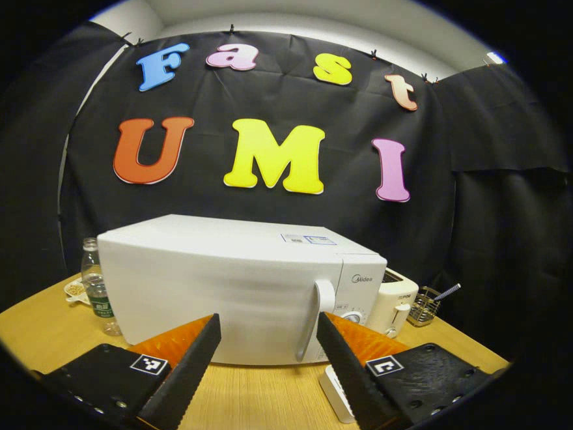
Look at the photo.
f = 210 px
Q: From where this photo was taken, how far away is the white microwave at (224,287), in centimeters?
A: Around 22.8cm
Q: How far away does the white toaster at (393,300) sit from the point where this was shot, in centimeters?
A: Around 33.3cm
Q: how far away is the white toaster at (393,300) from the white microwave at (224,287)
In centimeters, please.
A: Around 31.6cm
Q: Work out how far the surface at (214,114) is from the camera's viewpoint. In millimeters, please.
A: Around 671mm
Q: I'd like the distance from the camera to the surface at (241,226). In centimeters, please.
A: Around 42.6cm
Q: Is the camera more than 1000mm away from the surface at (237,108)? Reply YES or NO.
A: NO
